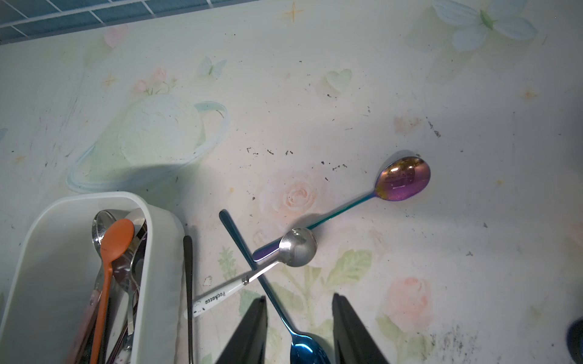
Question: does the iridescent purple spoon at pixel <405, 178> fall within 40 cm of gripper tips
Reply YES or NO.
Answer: YES.

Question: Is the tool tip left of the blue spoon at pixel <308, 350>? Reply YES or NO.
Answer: YES.

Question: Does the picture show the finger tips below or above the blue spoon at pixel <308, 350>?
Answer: Above.

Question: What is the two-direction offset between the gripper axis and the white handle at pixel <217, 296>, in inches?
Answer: Left 3.5 in and down 4.9 in.

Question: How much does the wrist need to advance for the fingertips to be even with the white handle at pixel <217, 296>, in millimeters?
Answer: Approximately 97 mm.

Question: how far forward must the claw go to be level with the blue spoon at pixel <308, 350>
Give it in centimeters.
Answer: Approximately 5.4 cm.

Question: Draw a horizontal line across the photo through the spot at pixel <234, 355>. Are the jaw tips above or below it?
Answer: Above.

